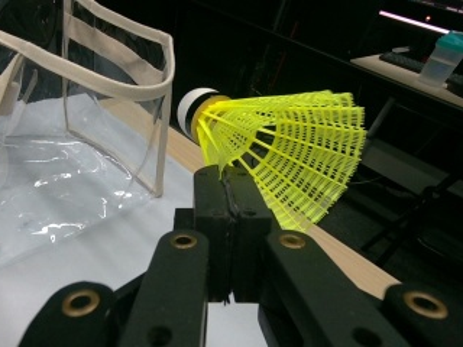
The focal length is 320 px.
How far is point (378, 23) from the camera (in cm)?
122.7
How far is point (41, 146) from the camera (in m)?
0.439
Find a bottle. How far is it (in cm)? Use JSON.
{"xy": [440, 61], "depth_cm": 91.8}
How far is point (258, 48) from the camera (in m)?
1.734
